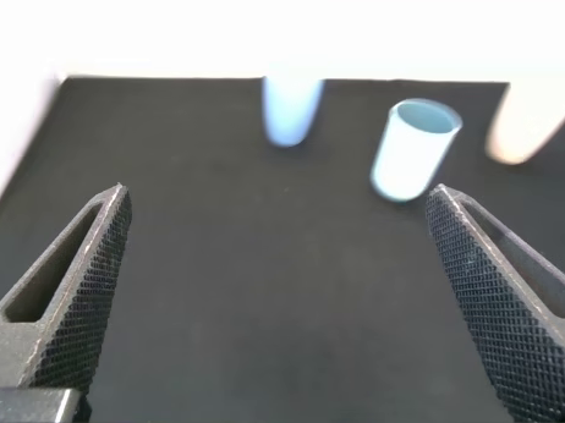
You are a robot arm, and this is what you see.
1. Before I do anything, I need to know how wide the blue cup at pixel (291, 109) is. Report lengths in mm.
69 millimeters
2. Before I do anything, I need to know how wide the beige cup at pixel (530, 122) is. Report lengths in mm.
79 millimeters
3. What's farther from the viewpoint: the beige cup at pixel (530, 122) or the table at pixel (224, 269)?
The beige cup
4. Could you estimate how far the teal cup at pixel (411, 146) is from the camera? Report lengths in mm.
415 millimeters
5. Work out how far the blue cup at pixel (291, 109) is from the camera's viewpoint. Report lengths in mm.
501 millimeters
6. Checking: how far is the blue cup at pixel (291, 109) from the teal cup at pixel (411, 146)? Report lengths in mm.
157 millimeters
